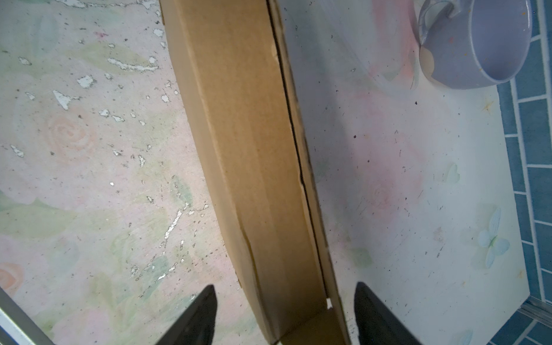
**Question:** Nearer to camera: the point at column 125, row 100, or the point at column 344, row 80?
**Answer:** point at column 125, row 100

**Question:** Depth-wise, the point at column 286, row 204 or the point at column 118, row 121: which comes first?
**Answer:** point at column 286, row 204

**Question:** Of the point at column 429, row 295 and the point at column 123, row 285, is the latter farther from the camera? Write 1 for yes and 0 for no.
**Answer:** 0

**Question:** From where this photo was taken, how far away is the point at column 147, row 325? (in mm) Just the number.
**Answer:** 218

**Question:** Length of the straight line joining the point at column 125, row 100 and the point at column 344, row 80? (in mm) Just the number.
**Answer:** 251

